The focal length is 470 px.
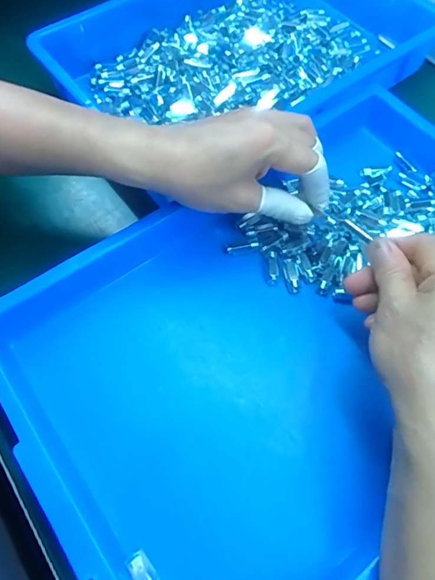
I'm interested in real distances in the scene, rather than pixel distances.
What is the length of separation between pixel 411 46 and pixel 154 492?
1.508 ft

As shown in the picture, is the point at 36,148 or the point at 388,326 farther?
the point at 36,148

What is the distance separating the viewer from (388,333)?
0.929 ft

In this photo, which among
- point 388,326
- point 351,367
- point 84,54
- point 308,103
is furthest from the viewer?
point 84,54

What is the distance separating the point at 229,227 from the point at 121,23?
26.4 centimetres

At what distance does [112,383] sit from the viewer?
0.357 metres

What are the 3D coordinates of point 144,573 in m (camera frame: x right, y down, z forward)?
(-0.044, 0.171, 0.296)

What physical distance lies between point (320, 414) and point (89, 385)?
17.0cm

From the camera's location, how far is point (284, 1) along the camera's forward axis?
55.3 centimetres

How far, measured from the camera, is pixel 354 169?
0.450 metres

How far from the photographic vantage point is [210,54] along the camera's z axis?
488 millimetres

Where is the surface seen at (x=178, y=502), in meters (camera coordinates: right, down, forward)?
(-0.026, 0.141, 0.322)

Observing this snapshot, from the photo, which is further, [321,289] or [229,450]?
[321,289]

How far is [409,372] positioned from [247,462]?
134mm

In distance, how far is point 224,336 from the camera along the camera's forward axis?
37.7 centimetres

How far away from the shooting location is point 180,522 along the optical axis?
31.6 cm

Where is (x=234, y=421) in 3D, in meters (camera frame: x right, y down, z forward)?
(0.012, 0.095, 0.348)

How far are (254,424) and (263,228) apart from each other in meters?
0.166

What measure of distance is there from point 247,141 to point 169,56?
23.8cm

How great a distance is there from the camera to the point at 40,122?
0.310 m

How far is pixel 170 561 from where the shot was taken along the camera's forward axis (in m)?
0.305

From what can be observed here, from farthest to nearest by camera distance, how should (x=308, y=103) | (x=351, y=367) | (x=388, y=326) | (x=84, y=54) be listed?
1. (x=84, y=54)
2. (x=308, y=103)
3. (x=351, y=367)
4. (x=388, y=326)

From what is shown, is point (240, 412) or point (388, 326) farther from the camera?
point (240, 412)
